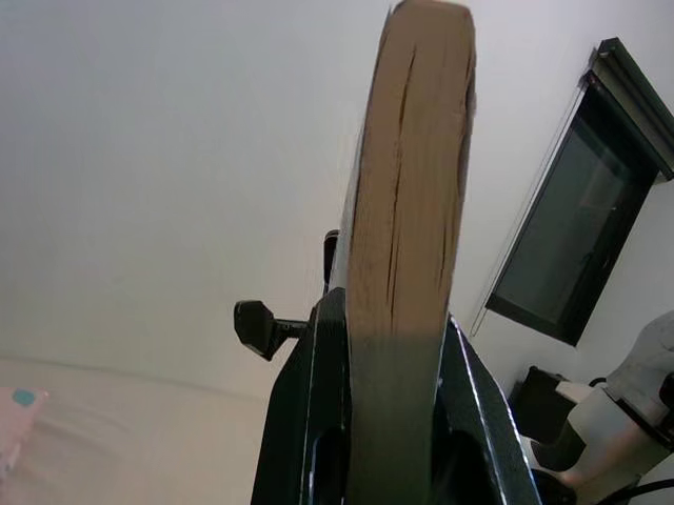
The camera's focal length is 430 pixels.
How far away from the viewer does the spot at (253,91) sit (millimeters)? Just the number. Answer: 830
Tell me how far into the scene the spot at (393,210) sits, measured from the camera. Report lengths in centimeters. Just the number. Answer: 6.9
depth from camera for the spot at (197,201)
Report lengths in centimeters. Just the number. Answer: 84.4
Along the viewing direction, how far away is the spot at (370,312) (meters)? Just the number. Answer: 0.066
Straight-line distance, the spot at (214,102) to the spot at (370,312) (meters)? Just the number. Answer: 0.844
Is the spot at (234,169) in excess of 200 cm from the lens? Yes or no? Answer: no
